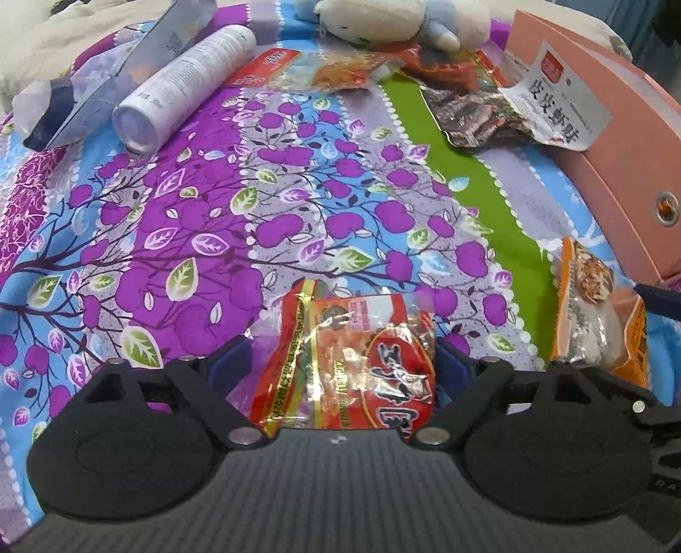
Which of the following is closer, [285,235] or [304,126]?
[285,235]

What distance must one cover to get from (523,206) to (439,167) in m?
0.073

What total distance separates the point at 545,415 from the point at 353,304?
0.098 m

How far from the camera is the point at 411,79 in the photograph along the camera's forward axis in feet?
0.987

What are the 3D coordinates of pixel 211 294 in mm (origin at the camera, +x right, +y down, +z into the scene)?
(-68, 15, 159)

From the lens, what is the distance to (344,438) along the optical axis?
6.0cm

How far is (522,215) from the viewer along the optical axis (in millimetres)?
210

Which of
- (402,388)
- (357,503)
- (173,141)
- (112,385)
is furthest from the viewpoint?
(173,141)

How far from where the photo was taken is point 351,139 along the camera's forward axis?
24.7cm

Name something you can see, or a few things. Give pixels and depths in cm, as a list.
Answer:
- flowered bedspread (212, 204): 19.1 cm
- white-labelled bag (558, 101): 22.8 cm
- red snack packet (349, 365): 12.6 cm

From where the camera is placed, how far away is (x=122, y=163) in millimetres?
219

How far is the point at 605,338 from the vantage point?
5.01 inches

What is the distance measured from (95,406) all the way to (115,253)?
14.5 centimetres

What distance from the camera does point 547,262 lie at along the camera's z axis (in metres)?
0.188

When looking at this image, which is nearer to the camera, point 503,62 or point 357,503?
point 357,503

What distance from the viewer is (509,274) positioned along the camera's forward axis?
180 millimetres

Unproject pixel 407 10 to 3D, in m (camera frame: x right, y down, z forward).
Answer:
(0.080, -0.303, 0.281)

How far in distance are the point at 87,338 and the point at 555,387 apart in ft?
0.731
